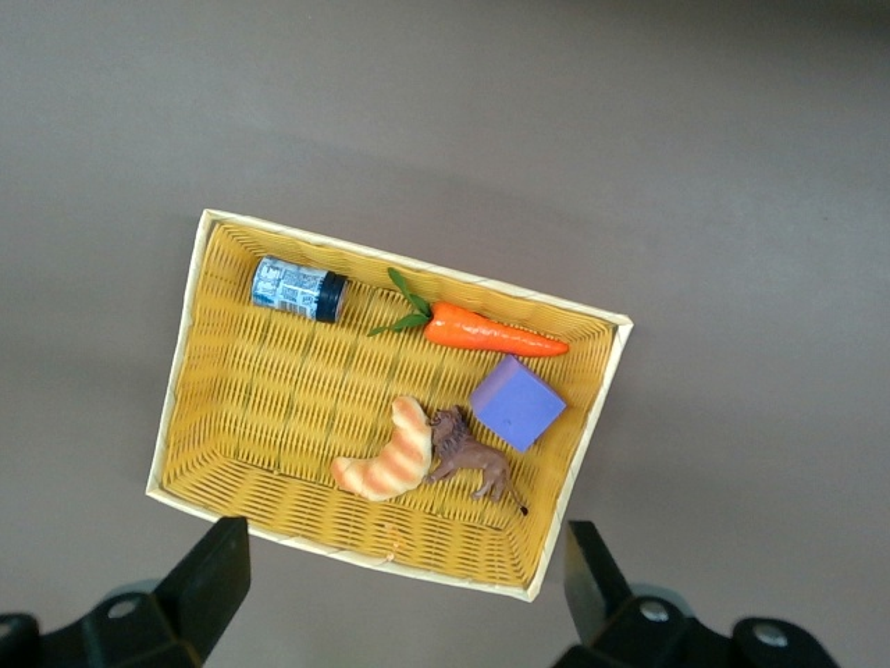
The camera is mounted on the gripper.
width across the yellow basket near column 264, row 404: 37.7 cm
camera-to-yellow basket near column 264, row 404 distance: 54.8 cm
